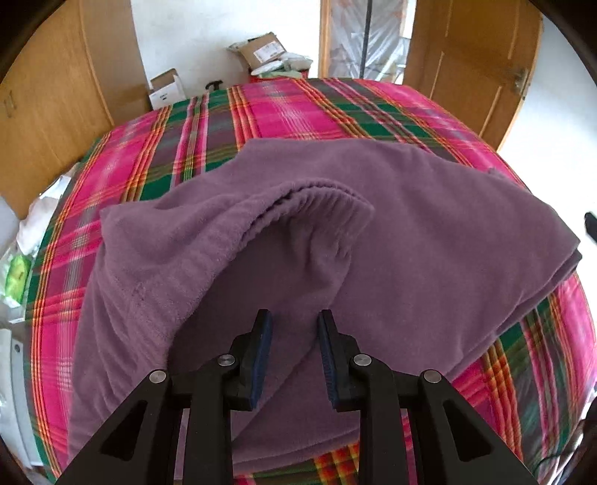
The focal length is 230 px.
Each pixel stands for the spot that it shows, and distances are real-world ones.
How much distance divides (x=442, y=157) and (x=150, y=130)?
0.44 meters

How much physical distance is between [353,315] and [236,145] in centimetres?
21.8

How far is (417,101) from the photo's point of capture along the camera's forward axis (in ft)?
1.14

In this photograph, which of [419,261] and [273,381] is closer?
[273,381]

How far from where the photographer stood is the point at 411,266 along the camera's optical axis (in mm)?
131

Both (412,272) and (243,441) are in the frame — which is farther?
(412,272)

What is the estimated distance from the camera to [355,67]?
1.17 m

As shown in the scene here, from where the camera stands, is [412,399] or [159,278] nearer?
[412,399]

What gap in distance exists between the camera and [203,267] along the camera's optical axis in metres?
0.10

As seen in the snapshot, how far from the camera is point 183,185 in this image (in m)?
0.17

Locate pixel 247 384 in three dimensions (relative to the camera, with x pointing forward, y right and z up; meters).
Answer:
(0.068, -0.017, -0.043)

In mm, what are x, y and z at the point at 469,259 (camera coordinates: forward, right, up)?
(134, 126, -2)

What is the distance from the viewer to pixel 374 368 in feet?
0.24

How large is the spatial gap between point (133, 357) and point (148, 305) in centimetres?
4.2

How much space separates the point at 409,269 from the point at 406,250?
0.043 feet

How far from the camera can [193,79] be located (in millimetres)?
860

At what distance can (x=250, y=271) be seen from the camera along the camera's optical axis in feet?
0.41

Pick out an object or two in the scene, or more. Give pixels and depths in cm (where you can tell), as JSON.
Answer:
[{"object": "bed stand cardboard boxes", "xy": [261, 49]}, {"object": "wooden wardrobe", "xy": [63, 93]}, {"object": "open wooden door", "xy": [474, 63]}, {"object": "purple fleece garment", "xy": [410, 224], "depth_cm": 14.5}]
